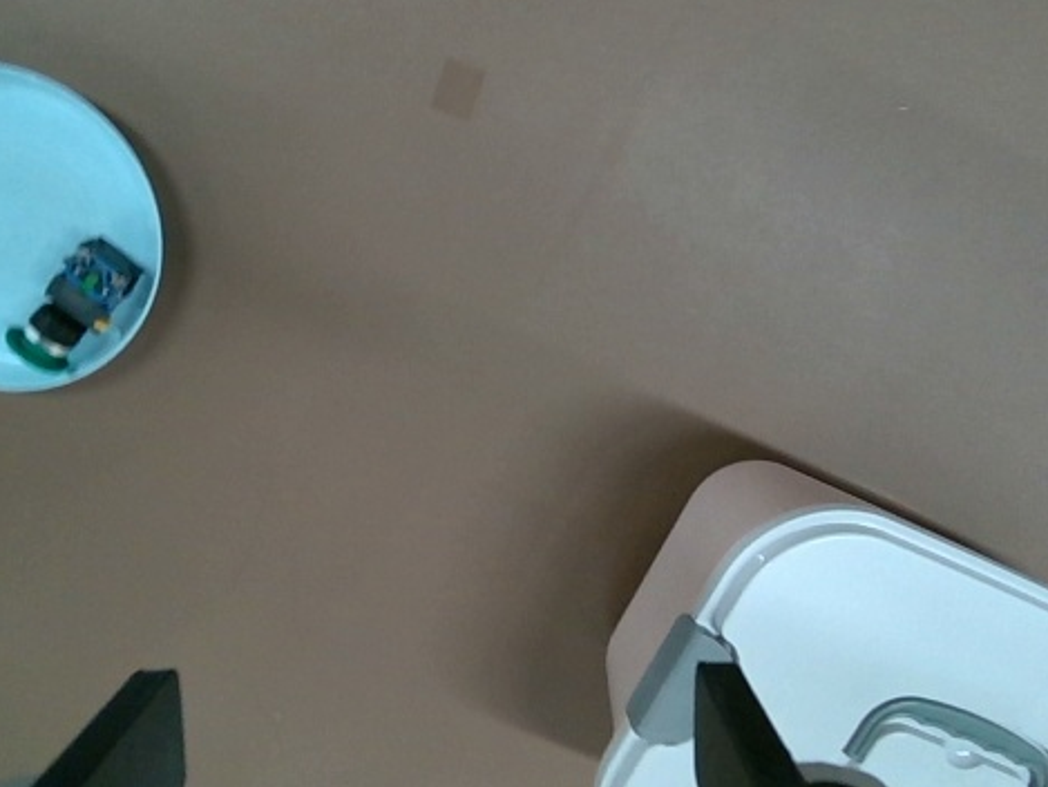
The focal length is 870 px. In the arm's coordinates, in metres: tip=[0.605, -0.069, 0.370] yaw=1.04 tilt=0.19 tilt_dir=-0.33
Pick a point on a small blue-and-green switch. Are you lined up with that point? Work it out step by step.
Small blue-and-green switch: pixel (86, 291)
Where the gripper would land: (456, 284)
Error right in the image ≈ -0.208 m
Error up in the image ≈ 0.007 m
Image right, in the arm's axes = (cos(yaw), sin(yaw)) = (cos(1.04), sin(1.04)) = (0.506, 0.862)
Image up, in the arm's axes = (-sin(yaw), cos(yaw)) = (-0.862, 0.506)
Move = error right × image right + error up × image up = -0.208 × (0.506, 0.862) + 0.007 × (-0.862, 0.506) = (-0.111, -0.176) m
Target = tip + move = (0.605, -0.069) + (-0.111, -0.176) = (0.494, -0.245) m
Distance to move = √((-0.111)² + (-0.176)²) = 0.208 m
Lined up (within 0.02 m)? 0.208 ≥ 0.02, so no
